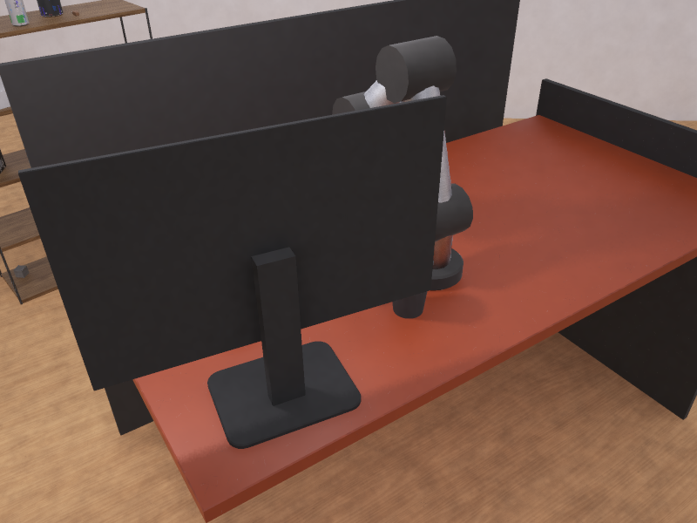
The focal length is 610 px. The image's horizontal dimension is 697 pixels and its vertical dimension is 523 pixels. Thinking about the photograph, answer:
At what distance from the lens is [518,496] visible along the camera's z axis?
1.689m

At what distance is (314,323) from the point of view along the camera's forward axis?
3.121 feet

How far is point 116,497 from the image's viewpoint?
169.9cm

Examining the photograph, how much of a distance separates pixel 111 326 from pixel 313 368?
1.172 feet

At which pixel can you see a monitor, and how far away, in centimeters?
(245, 253), 82.9 centimeters

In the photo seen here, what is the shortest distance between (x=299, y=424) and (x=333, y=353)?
0.165 meters

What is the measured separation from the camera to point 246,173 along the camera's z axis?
0.768 m

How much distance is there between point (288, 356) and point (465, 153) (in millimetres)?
1034

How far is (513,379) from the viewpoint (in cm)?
205.2

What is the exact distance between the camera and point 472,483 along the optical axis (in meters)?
1.725

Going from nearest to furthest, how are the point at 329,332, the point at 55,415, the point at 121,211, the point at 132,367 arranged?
the point at 121,211 → the point at 132,367 → the point at 329,332 → the point at 55,415

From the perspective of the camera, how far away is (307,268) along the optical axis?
0.887 m

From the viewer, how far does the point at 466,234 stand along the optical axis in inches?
55.06

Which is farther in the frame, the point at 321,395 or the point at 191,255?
the point at 321,395

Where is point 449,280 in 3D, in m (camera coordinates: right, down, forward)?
(0.199, 0.037, 1.217)

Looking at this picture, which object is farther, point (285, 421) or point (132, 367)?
point (285, 421)

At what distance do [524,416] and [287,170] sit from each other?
4.682 feet

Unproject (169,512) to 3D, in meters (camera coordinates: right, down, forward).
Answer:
(-0.484, 0.677, 1.660)
